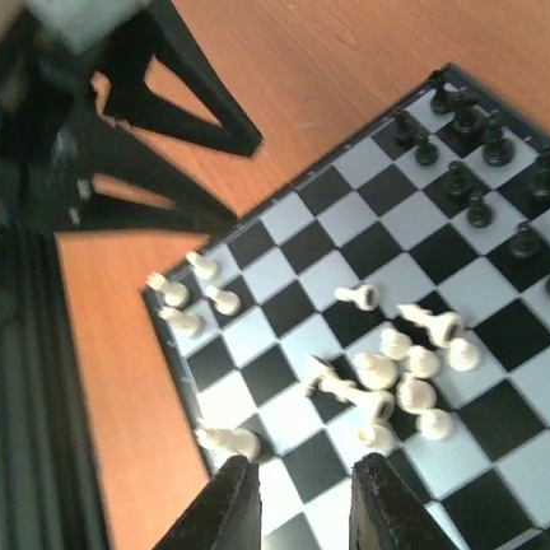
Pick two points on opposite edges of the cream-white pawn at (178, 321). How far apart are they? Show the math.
True size ≈ 3.1 cm
Edges: (158, 314), (202, 329)
Size in the image = √((202 − 158)² + (329 − 314)²) = 46 px
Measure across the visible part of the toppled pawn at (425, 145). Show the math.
True size ≈ 2.0 cm
Edges: (425, 132), (427, 165)
Size in the image = √((427 − 425)² + (165 − 132)²) = 33 px
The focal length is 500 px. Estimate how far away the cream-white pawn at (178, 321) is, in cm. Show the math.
Distance = focal length × true size ÷ size in the image = 500 × 3.1 ÷ 46 = 33.7 cm
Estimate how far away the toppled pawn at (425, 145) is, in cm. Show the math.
Distance = focal length × true size ÷ size in the image = 500 × 2.0 ÷ 33 = 30.3 cm
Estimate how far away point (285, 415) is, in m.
0.291
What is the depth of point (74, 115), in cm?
16.4
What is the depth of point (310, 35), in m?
0.448
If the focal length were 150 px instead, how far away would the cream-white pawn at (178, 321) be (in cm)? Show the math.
Distance = focal length × true size ÷ size in the image = 150 × 3.1 ÷ 46 = 10.1 cm
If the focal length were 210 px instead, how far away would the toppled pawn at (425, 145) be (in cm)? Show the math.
Distance = focal length × true size ÷ size in the image = 210 × 2.0 ÷ 33 = 12.7 cm
